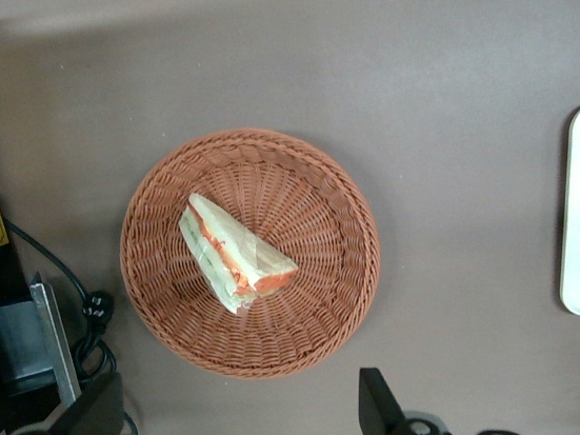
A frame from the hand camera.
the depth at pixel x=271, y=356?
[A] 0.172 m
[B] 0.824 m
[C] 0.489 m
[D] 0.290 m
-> [C] 0.489 m
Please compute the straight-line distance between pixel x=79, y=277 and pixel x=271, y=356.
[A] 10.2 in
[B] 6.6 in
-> [A] 10.2 in
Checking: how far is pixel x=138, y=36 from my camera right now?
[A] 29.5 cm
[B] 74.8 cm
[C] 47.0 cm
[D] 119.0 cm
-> [C] 47.0 cm
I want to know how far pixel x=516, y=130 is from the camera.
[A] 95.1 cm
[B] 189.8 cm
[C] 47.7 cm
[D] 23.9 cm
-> [C] 47.7 cm
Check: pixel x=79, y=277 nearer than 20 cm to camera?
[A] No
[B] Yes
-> [A] No
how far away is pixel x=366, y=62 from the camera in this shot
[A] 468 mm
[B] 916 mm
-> [A] 468 mm
